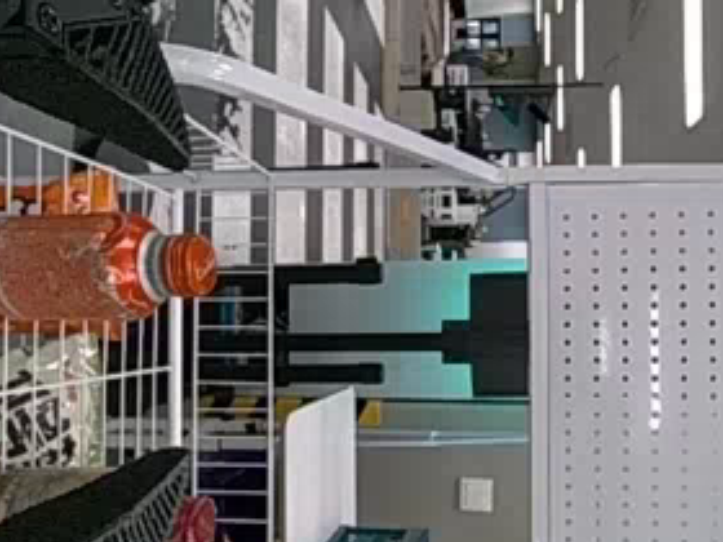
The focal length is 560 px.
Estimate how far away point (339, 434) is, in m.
1.557
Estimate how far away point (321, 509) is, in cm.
140.0
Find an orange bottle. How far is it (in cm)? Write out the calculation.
Pixel: (63, 267)
Opposite edges: (92, 215), (92, 318)
Apparent size = 318 - 215 = 103 px
Actual size ≈ 6.0 cm
Depth = focal length * actual size / apparent size = 560 * 6.0 / 103 = 32.6 cm
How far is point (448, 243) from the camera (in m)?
8.358
